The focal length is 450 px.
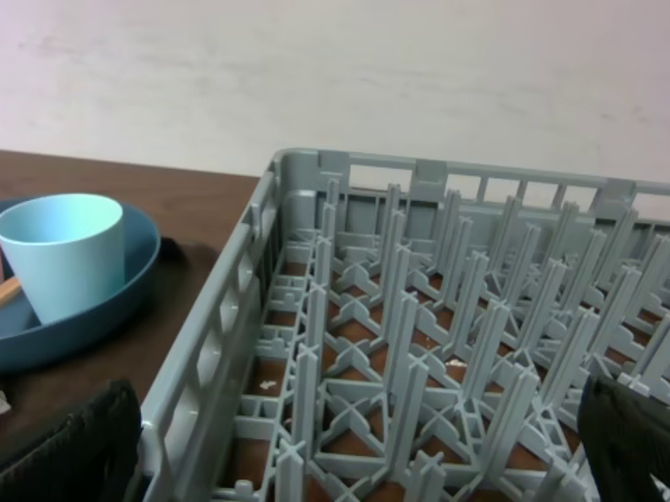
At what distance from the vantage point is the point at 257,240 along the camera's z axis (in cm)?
32.7

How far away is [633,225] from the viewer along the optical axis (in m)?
0.43

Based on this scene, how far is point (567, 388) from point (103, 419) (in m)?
0.29

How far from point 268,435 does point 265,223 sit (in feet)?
0.52

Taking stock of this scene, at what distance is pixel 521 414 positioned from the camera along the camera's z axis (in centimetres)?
22.9

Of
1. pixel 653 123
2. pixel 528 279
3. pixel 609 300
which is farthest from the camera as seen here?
pixel 653 123

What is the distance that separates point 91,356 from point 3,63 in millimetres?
464

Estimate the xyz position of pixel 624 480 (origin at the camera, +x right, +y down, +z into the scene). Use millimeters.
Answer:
(53, 42, 81)

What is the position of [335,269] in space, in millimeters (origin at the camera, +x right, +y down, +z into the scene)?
(1, 18, 426)

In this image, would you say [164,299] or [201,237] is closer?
[164,299]

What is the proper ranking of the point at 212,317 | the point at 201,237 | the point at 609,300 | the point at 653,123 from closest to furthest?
1. the point at 212,317
2. the point at 609,300
3. the point at 201,237
4. the point at 653,123

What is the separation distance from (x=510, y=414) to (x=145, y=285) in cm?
26.5

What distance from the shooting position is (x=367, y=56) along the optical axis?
1.723ft

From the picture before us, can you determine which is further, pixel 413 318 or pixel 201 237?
pixel 201 237

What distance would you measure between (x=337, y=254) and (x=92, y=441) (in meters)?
0.37

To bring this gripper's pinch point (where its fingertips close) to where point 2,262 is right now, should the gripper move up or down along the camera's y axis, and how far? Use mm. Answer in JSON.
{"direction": "up", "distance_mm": 26}

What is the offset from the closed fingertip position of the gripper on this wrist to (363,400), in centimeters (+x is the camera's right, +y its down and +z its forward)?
(1.5, 6.1, 19.2)

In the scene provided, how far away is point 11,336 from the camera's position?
26.5cm

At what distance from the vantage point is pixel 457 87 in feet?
1.74

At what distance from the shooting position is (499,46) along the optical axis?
0.51 meters

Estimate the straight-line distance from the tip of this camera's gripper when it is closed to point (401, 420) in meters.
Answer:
0.15

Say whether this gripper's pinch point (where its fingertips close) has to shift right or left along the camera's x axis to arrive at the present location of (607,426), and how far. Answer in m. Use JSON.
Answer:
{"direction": "right", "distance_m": 0.049}

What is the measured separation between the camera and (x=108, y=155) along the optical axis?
0.62 m

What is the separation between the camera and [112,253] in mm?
312

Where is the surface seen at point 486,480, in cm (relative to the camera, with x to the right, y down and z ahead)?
(8.4, 12.7, 24.7)

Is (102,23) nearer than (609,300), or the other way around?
(609,300)

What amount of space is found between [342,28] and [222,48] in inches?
5.68
